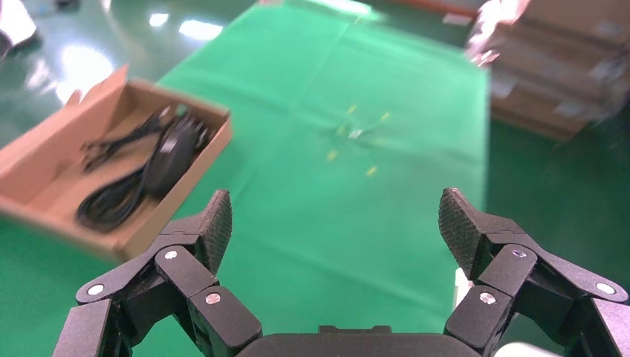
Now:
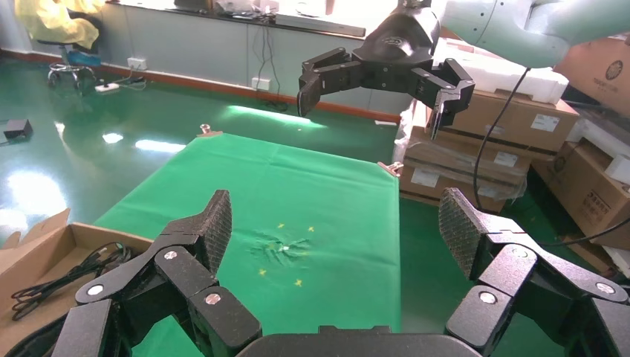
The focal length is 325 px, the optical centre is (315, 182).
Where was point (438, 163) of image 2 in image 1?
[520, 69]
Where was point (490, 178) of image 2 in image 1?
[579, 92]
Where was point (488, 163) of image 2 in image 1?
[581, 74]
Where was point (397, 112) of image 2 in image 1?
[475, 6]
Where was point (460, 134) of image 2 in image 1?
[559, 33]
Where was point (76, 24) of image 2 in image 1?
out of view
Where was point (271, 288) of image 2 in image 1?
[341, 172]
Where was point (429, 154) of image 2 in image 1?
[511, 56]
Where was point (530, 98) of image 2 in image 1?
out of view
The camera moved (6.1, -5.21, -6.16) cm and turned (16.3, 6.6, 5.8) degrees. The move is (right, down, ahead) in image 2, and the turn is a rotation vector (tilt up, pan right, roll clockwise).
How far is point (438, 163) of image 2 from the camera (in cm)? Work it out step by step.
Match in image 1: (520, 69)
Lens distortion: small
Corrected for the turn = (520, 69) rotated by (-16.3, -6.6, -5.8) degrees = (454, 153)
Parallax in x = 454 − 438 = 16 px
Pixels from centre = 454 − 315 = 139 px
Depth = (focal length × move right − pixels from centre × move ahead) / parallax = (325 × 6.1 − 139 × (-6.16)) / 16 = (1982.5 − (-856.24)) / 16 = 2838.74 / 16 = 177.4 cm
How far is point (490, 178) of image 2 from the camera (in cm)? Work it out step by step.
Match in image 1: (579, 92)
Lens distortion: small
Corrected for the turn = (579, 92) rotated by (-16.3, -6.6, -5.8) degrees = (508, 169)
Parallax in x = 508 − 490 = 18 px
Pixels from centre = 508 − 315 = 193 px
Depth = (focal length × move right − pixels from centre × move ahead) / parallax = (325 × 6.1 − 193 × (-6.16)) / 18 = (1982.5 − (-1188.88)) / 18 = 3171.38 / 18 = 176.2 cm
